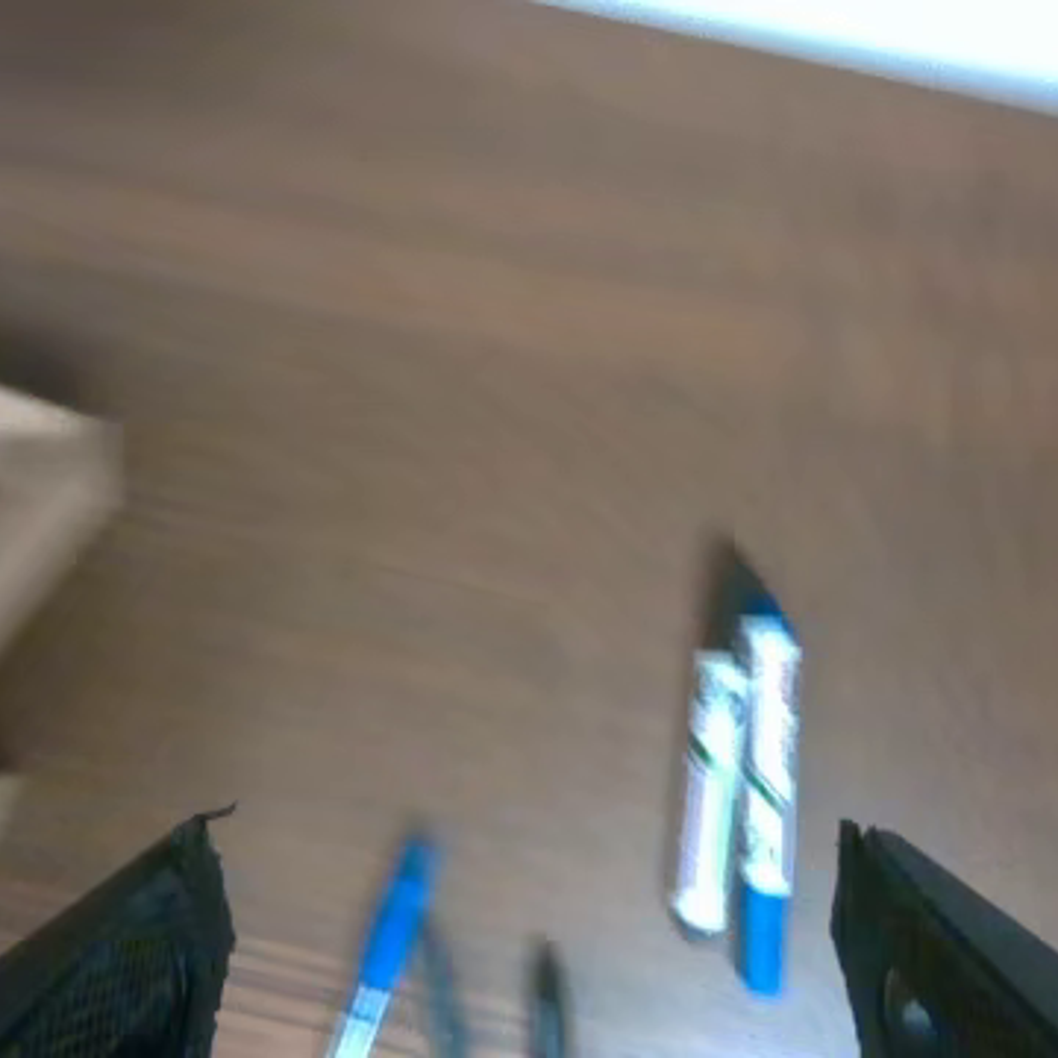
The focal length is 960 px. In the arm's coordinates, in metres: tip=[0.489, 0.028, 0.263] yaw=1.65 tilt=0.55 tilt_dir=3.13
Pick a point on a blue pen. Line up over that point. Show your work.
Blue pen: at (407, 897)
Spot straight below the gripper: (500, 702)
Gap right in the image ≈ -0.034 m
Gap up in the image ≈ -0.071 m
Image right, in the arm's axes = (cos(yaw), sin(yaw)) = (cos(1.65), sin(1.65)) = (-0.079, 0.997)
Image up, in the arm's axes = (-sin(yaw), cos(yaw)) = (-0.997, -0.079)
Move = gap right × image right + gap up × image up = -0.034 × (-0.079, 0.997) + (-0.071) × (-0.997, -0.079) = (0.073, -0.028) m
New position = tip + move = (0.489, 0.028) + (0.073, -0.028) = (0.562, 0.000) m
Distance to move = √(0.073² + (-0.028)²) = 0.078 m
Already lined up (within 0.02 m)? 0.078 ≥ 0.02, so no
